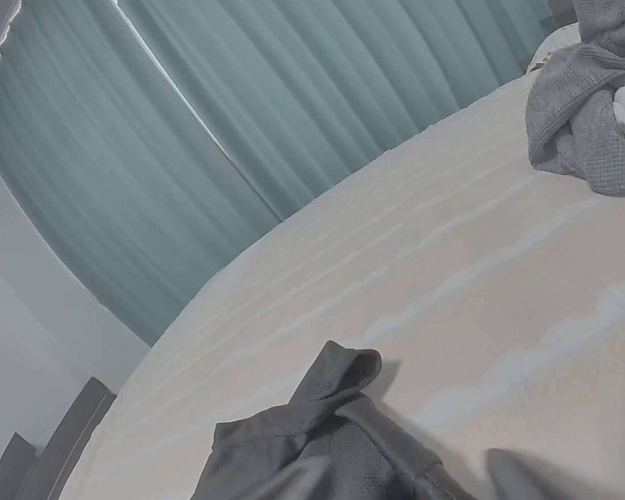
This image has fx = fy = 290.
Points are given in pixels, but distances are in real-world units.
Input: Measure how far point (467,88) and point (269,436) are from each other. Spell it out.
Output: Fifty-seven inches.
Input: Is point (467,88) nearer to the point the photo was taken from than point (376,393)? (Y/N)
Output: N.
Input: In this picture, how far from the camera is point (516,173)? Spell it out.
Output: Nine inches.
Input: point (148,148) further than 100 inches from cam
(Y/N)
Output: N.
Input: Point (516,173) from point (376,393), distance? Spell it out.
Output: Nine inches.
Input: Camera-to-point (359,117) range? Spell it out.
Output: Fifty-one inches.
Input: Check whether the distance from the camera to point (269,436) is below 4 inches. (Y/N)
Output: N.
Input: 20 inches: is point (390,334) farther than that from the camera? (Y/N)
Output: N.
